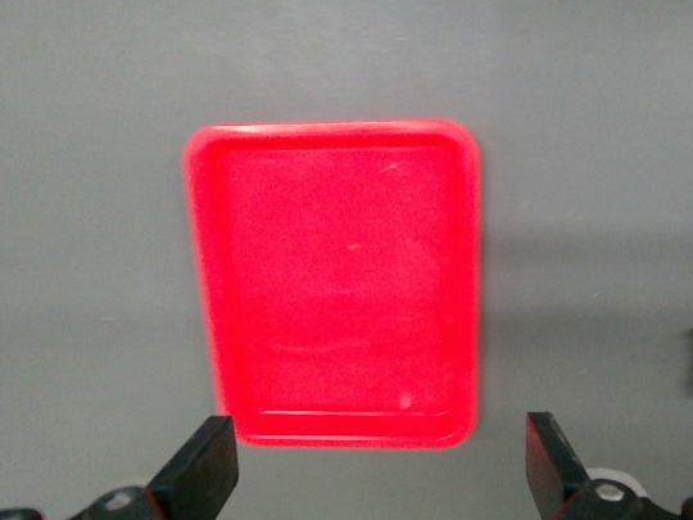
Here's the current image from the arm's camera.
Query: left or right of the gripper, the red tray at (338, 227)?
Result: Going by the photo, left.
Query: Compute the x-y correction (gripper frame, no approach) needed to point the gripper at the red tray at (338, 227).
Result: You'd move 65 millimeters left and 63 millimeters up.
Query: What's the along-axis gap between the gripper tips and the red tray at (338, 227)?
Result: Around 332 millimeters forward.
